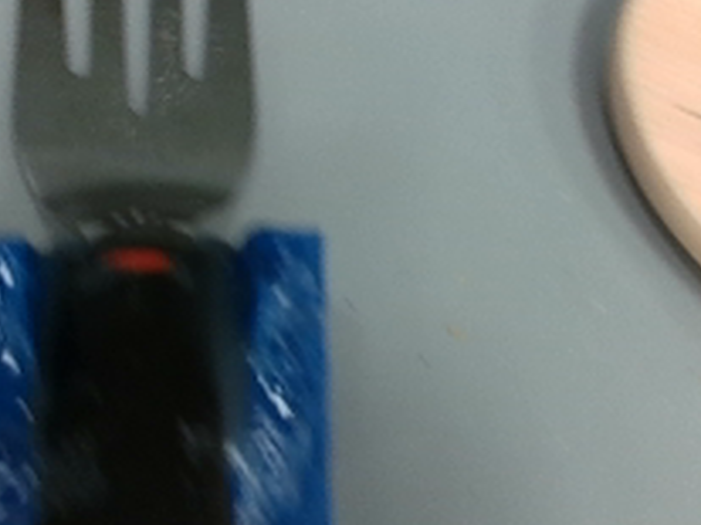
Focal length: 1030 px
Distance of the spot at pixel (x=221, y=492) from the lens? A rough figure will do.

12 cm, roughly.

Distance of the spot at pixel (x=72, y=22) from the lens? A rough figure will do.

20 cm, roughly.

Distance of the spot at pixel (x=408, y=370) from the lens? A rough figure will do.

19 cm, roughly.

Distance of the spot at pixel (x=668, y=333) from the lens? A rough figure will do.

20 cm, roughly.

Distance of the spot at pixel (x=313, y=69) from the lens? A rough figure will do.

20 cm, roughly.

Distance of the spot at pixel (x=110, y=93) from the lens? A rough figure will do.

19 cm, roughly.

